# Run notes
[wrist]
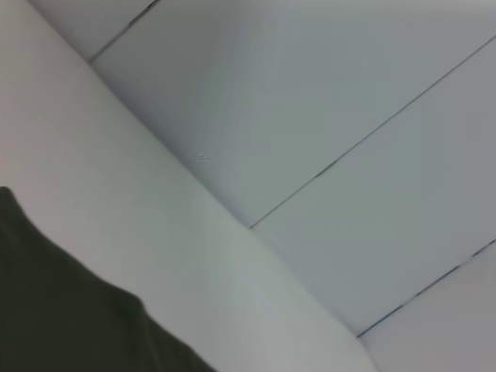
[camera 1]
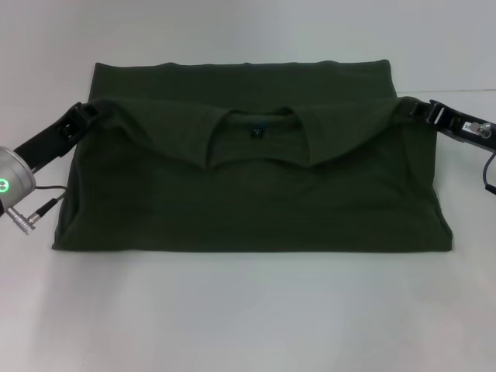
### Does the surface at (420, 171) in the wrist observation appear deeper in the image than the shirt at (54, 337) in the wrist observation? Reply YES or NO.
YES

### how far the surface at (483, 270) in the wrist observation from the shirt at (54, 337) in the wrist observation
36 inches

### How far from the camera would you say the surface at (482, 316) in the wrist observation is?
40 inches

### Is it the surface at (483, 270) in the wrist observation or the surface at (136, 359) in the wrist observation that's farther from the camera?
the surface at (483, 270) in the wrist observation

